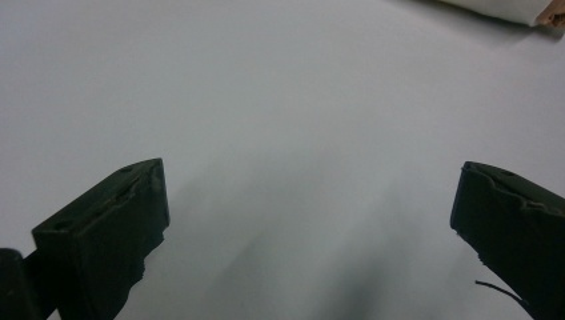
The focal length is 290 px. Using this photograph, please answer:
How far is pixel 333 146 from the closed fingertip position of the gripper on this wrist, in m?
0.05

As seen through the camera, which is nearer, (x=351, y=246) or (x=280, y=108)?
(x=351, y=246)

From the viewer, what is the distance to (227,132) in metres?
0.16

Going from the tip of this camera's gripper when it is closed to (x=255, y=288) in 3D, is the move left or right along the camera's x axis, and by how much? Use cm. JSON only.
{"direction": "left", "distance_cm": 2.1}

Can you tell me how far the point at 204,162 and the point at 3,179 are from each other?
100 mm

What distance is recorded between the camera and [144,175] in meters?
0.07

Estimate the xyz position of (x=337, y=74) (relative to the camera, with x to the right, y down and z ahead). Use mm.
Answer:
(36, -56, 188)

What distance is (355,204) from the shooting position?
0.452ft

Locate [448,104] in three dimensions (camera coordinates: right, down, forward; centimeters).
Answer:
(10.0, -3.4, 17.4)

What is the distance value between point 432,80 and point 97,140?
20.4 centimetres

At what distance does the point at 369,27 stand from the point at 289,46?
0.214 feet

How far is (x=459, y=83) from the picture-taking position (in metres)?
0.18

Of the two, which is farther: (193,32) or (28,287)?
(193,32)

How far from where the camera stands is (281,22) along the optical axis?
0.723 ft

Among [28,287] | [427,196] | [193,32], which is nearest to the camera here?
[28,287]

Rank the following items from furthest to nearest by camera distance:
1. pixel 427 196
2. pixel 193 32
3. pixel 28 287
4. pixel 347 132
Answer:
pixel 193 32 > pixel 347 132 > pixel 427 196 > pixel 28 287

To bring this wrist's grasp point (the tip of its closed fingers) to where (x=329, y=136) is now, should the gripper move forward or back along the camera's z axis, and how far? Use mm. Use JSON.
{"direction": "forward", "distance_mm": 46}

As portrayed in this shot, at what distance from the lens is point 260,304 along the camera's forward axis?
0.374ft

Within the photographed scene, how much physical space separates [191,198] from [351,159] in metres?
0.08

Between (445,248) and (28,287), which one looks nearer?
(28,287)

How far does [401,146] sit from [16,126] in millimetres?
216

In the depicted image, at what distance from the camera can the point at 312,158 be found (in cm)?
15.2

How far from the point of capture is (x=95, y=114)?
6.65 inches

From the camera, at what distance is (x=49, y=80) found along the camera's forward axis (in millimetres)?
184

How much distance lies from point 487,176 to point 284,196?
3.32 inches

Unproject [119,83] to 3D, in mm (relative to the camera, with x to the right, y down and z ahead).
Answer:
(-104, -49, 183)

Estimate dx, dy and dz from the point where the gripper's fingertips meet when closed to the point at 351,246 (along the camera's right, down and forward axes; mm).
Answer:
(21, 30, 14)
